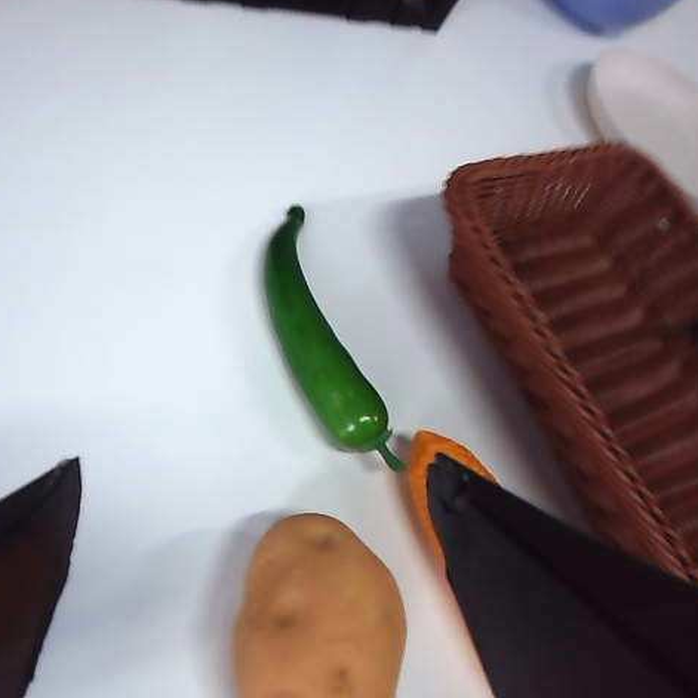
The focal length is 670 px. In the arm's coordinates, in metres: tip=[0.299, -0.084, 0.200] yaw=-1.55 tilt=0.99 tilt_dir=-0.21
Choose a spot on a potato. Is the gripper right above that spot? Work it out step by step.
Potato: at (322, 611)
Going straight down, the gripper lands at: (111, 645)
Offset right in the picture ≈ 0.063 m
Offset up in the picture ≈ 0.003 m
Picture right, in the arm's axes = (cos(yaw), sin(yaw)) = (cos(-1.55), sin(-1.55)) = (0.021, -1.000)
Picture up, in the arm's axes = (-sin(yaw), cos(yaw)) = (1.000, 0.021)
Move = offset right × picture right + offset up × picture up = 0.063 × (0.021, -1.000) + 0.003 × (1.000, 0.021) = (0.004, -0.063) m
Target = tip + move = (0.299, -0.084) + (0.004, -0.063) = (0.303, -0.147) m
Distance to move = √(0.004² + (-0.063)²) = 0.063 m
Lined up (within 0.02 m)? 0.063 ≥ 0.02, so no
